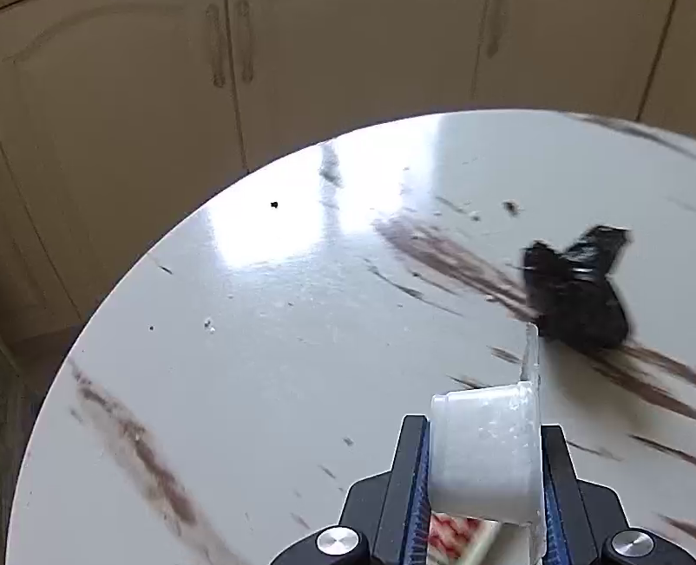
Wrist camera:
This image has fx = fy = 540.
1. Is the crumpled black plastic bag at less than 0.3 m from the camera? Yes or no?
Yes
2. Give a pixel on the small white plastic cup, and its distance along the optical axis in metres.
(486, 461), 0.101 m
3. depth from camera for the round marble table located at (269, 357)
0.245 m
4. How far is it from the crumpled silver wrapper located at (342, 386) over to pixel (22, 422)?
I don't see any crumpled silver wrapper in this image.
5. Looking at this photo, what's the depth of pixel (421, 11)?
0.696 m
